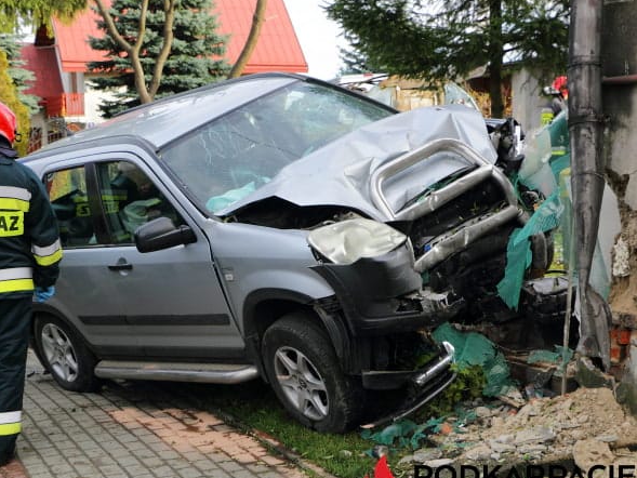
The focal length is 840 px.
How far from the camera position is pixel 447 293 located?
461cm

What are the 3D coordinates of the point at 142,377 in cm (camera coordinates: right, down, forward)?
(-121, 96, 583)

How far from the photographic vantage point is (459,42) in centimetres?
1193

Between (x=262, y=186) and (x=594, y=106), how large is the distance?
6.68 feet

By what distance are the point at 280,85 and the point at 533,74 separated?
677 cm

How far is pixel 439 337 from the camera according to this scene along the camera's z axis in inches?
199

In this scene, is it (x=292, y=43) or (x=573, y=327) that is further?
(x=292, y=43)

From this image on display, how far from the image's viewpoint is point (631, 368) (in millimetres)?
4077

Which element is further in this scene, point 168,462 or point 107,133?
point 107,133

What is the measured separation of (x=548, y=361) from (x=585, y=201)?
113cm

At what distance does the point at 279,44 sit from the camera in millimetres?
33939

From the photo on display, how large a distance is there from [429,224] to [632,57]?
1493 mm

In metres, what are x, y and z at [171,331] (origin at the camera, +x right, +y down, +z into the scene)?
(-0.95, 0.60, 5.50)

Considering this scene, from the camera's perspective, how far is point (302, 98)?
6.16 m

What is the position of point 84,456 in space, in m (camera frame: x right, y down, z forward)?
(-1.39, 1.29, 5.03)

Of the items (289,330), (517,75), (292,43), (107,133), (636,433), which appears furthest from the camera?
(292,43)

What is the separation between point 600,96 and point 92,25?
30.3 m

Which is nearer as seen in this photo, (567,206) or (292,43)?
(567,206)

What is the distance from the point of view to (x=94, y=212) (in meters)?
5.97

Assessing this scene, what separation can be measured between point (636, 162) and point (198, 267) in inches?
101

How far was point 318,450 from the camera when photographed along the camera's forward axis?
4.63 m

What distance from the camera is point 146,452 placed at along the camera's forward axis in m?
5.03

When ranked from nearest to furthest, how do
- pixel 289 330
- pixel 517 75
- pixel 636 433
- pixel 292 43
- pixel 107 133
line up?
pixel 636 433 < pixel 289 330 < pixel 107 133 < pixel 517 75 < pixel 292 43
